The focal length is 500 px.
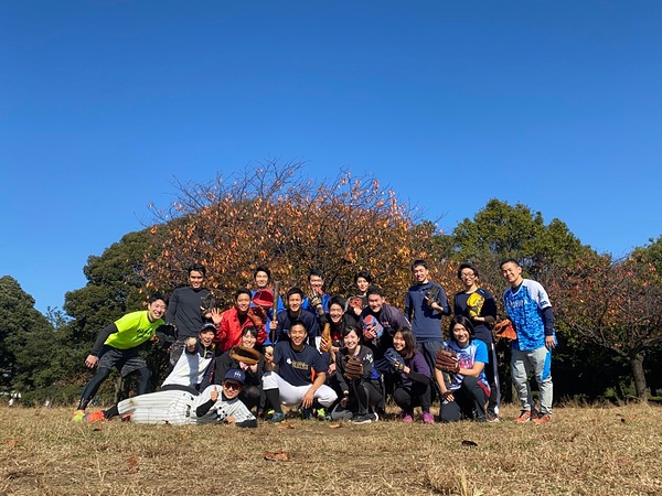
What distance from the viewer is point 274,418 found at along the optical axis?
5.79 metres

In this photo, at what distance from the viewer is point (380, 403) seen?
6.29 m

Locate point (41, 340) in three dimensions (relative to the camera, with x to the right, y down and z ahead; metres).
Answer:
(-16.23, 5.16, 28.17)

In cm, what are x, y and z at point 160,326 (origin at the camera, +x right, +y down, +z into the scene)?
(-229, 106, 674)

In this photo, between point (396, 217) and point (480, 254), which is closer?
point (396, 217)

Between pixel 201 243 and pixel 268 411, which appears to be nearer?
pixel 268 411

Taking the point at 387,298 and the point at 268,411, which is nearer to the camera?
the point at 268,411

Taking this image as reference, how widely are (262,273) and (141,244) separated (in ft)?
72.5

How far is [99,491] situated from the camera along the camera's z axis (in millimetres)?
2543

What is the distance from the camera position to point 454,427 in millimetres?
5035

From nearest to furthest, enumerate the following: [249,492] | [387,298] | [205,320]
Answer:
[249,492]
[205,320]
[387,298]

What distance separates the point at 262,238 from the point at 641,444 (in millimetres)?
9603

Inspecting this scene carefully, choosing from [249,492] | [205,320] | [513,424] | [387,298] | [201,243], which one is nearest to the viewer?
[249,492]

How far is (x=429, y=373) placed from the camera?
6230mm

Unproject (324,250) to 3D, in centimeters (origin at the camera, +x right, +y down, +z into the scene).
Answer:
(-14, 7, 1186)

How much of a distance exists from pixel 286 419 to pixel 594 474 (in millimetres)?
3995

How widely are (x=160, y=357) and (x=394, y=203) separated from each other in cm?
1423

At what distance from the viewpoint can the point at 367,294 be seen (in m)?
6.74

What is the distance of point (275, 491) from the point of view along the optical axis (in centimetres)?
262

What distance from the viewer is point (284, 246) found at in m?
12.3

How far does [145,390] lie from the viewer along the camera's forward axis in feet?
22.2

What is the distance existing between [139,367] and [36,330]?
27577 millimetres

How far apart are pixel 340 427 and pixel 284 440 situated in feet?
4.41
